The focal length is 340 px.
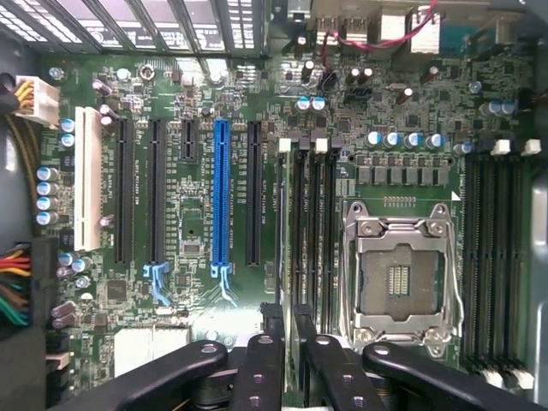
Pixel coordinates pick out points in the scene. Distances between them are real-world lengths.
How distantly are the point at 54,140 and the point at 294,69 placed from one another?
15.9cm

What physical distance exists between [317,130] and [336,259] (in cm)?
8.3

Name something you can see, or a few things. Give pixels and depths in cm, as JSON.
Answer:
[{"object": "processor socket", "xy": [398, 282], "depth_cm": 22.0}]

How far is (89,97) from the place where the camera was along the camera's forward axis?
0.21 m

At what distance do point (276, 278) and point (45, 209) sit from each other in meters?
0.15

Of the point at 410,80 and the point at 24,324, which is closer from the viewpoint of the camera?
the point at 24,324

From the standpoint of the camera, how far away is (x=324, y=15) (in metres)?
0.20

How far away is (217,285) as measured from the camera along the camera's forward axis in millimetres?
217

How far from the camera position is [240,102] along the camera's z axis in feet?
0.71

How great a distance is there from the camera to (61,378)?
0.21 metres

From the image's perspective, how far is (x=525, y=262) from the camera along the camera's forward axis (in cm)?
22.5

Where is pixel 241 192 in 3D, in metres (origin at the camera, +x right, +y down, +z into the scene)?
(-0.021, -0.011, 0.217)

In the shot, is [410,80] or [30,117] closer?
[30,117]

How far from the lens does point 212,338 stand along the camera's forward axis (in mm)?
218

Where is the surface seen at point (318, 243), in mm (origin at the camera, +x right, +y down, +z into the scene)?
(29, 22, 218)

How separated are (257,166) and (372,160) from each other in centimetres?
7.5

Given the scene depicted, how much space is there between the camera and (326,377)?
8.6 centimetres
